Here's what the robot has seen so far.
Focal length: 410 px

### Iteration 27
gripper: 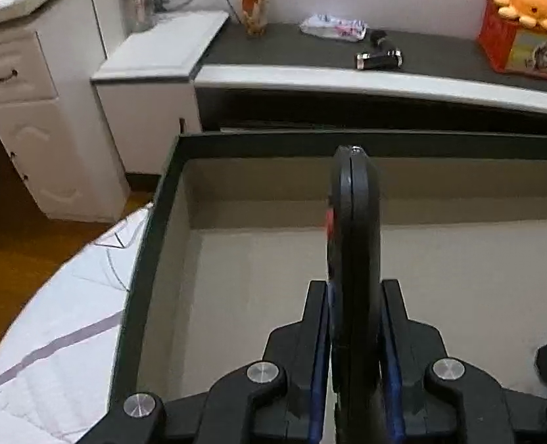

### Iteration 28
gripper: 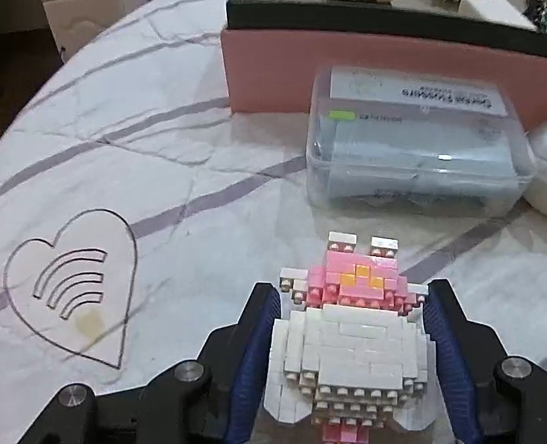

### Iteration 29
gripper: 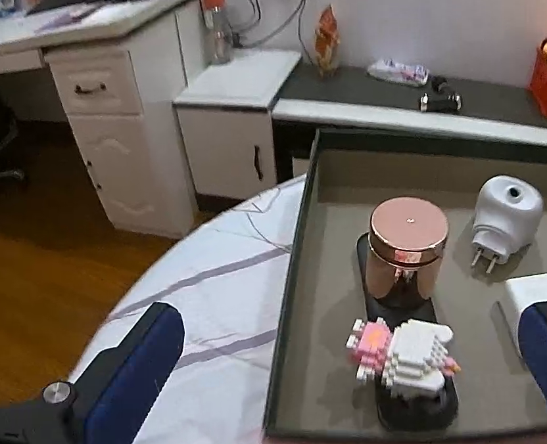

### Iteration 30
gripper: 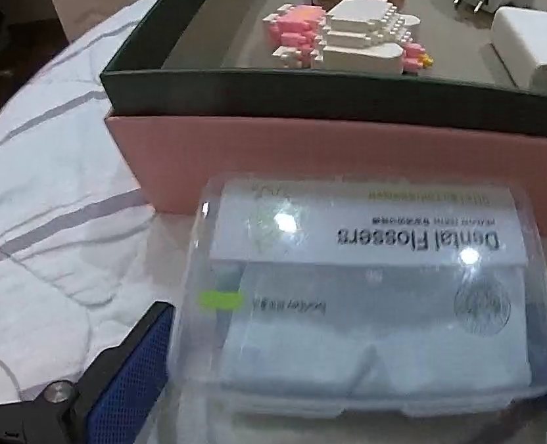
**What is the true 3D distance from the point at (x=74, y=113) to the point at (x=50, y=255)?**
3.1 inches

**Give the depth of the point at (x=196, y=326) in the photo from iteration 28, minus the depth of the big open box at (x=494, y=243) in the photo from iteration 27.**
-3.8 inches

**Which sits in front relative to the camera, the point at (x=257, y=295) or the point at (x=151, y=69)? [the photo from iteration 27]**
the point at (x=257, y=295)

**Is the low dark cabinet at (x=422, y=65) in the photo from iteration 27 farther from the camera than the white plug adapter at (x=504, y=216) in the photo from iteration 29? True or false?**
true

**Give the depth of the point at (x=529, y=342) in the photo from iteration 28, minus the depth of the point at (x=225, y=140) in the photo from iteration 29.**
-42.1 inches

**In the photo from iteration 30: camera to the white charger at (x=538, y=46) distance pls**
5.3 inches

